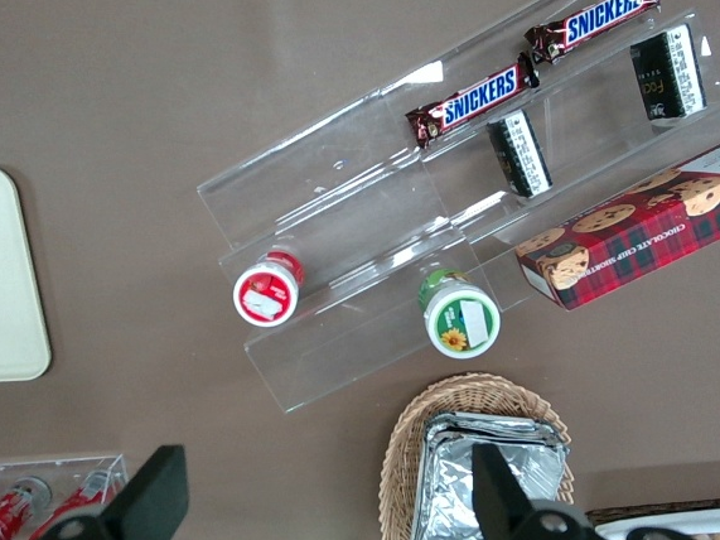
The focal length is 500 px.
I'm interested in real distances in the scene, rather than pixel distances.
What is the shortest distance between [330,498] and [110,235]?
421 millimetres

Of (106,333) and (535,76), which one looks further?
(106,333)

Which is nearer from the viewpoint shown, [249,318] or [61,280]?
[249,318]

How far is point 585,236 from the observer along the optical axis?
0.389 metres

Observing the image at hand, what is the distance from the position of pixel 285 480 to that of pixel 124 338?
0.872 ft

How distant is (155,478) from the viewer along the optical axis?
119mm

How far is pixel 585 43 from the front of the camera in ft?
1.618

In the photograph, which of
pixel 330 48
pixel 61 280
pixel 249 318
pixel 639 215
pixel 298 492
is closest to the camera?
pixel 639 215

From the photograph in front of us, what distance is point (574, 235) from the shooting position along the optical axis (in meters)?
0.405

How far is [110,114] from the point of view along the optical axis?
1.776 ft

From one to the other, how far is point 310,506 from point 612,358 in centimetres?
42.2

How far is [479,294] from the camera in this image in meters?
0.358

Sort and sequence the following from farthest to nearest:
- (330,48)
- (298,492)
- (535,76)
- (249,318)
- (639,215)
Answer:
(298,492) > (330,48) > (535,76) > (249,318) > (639,215)

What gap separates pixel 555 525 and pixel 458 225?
1.587 feet

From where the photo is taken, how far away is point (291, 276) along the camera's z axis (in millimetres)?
437

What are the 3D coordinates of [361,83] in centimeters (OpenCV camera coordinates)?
(0.1, -19.8, 53.6)

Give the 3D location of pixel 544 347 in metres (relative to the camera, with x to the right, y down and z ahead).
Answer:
(0.223, 0.094, 0.602)

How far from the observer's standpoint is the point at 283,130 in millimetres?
545

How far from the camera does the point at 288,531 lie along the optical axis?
25.81 inches

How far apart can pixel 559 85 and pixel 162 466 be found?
0.516 metres

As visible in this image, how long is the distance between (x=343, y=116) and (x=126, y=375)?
400 mm

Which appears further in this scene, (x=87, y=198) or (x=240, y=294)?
(x=87, y=198)

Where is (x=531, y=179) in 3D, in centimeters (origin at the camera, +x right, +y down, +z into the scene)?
(15.9, -8.4, 46.4)
